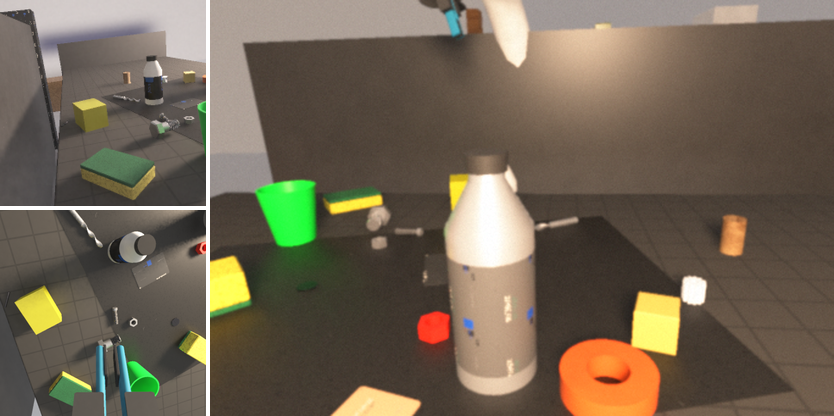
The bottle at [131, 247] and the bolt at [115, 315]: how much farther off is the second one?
~137mm
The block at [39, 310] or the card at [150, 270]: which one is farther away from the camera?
the card
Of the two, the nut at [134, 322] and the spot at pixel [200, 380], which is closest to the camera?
the nut at [134, 322]
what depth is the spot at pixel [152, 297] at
~439mm
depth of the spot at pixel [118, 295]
~416mm
